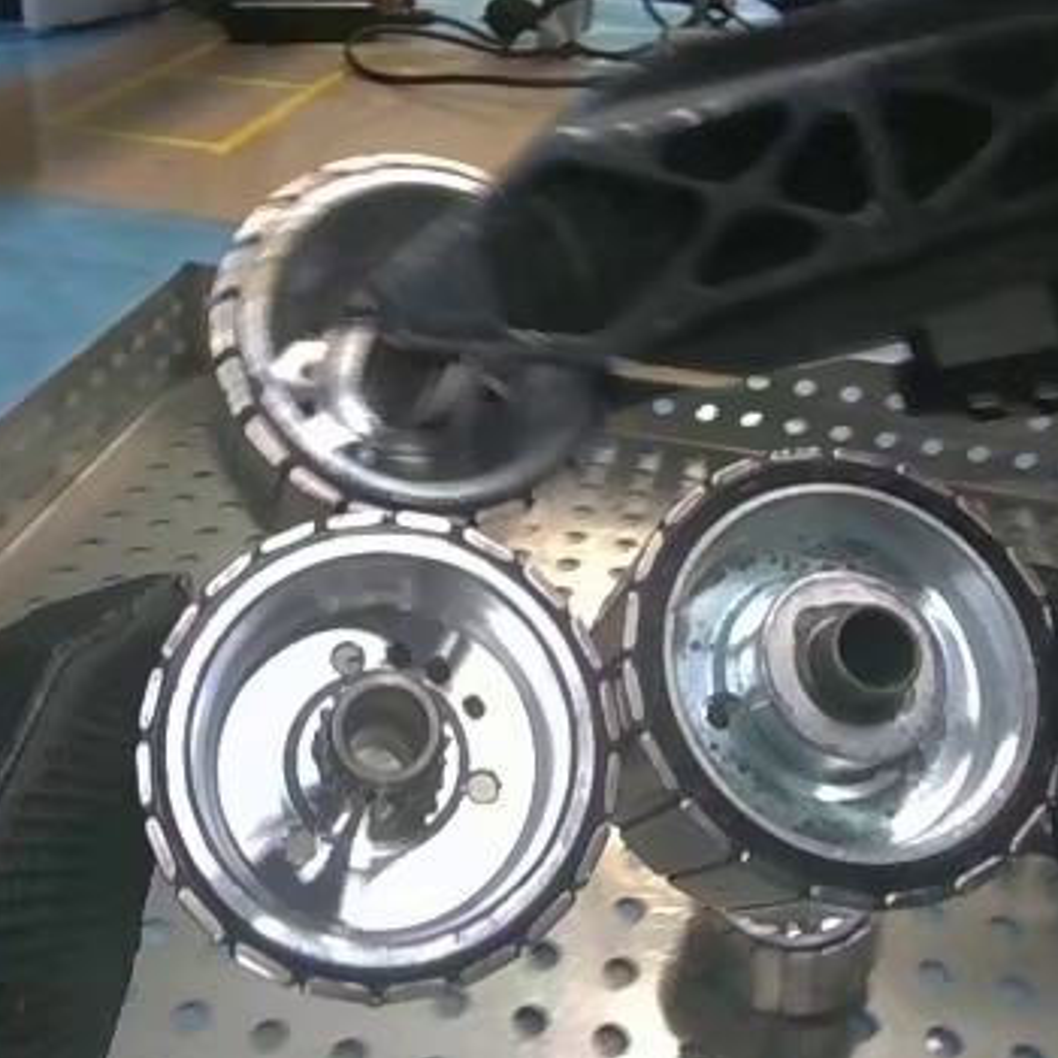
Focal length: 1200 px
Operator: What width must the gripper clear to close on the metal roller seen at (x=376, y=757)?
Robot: approx. 34 mm
